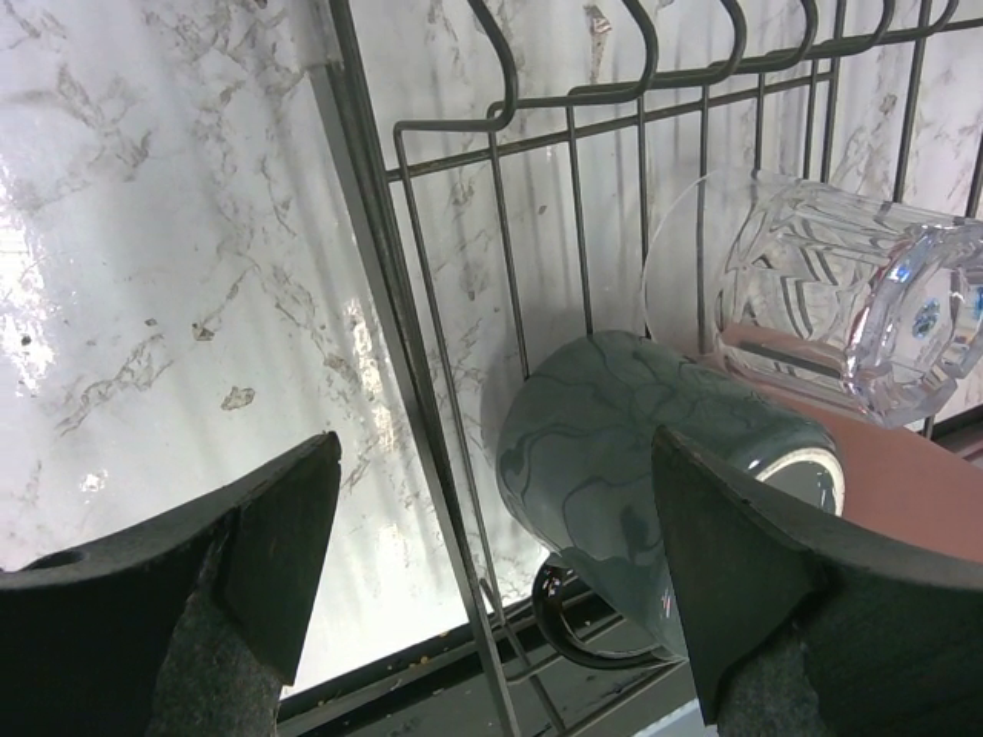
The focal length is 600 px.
### In image coordinates, must the mug at (x=575, y=469) move up or down to reach the dish rack at (x=393, y=252)?
up

### Would the mug at (x=575, y=469) require a move to the left to line up with the stationary gripper?
yep

### The dish rack at (x=393, y=252) stays put; if you carried the mug at (x=575, y=469) there, would you move it right or left across the image?
left

### Does a forward move of 6 cm take the gripper's fingertips past the dish rack at (x=393, y=252)?
nope

